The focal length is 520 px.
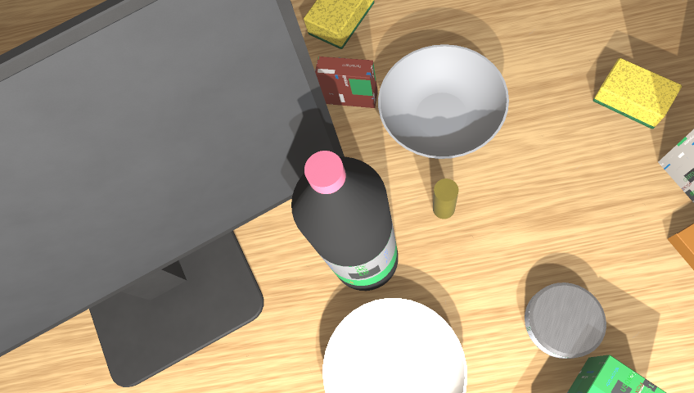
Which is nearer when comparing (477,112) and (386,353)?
(386,353)

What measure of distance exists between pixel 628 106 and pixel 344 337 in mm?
473

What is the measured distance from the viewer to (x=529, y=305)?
622mm

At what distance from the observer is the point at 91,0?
2.968 feet

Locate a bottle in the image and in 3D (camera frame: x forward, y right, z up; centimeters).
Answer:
(347,219), at (43.7, 0.0, -1.9)

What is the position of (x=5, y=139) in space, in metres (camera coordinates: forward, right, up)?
(0.330, -0.215, 0.036)

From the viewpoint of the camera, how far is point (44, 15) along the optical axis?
907 mm

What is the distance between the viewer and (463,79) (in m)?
0.742

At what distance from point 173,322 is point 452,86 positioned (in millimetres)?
503

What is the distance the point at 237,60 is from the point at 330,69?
339mm

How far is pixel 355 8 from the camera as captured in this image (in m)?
0.777

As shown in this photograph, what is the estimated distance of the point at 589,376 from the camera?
0.564 meters

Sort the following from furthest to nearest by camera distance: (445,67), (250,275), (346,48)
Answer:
(346,48) > (445,67) > (250,275)

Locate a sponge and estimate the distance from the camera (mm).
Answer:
[637,93], 677 mm

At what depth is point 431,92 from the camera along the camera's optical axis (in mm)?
753

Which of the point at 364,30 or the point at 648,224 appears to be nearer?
the point at 648,224

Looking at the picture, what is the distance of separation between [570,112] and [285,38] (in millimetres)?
491

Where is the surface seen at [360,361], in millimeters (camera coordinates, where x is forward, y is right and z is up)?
(645, 17, -203)

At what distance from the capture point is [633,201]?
2.192 ft

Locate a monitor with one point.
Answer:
(149,170)

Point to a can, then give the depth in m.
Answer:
[565, 321], 0.599 m
